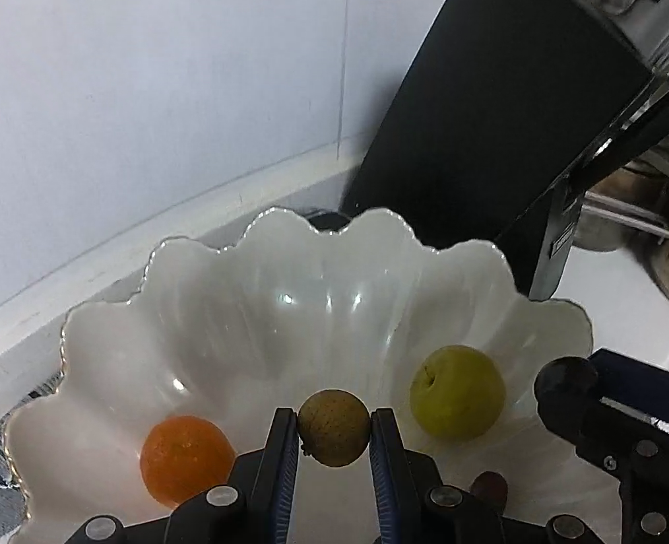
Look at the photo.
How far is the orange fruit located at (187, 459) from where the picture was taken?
150mm

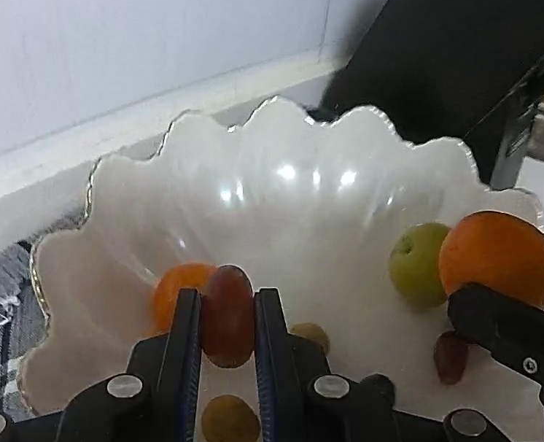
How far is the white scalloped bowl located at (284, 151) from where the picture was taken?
284mm

